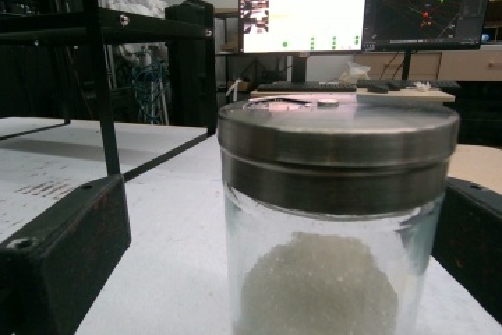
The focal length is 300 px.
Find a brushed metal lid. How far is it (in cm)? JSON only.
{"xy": [318, 157], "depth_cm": 4.6}
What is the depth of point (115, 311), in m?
0.142
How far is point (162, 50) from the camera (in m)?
2.678
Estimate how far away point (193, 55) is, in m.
2.457
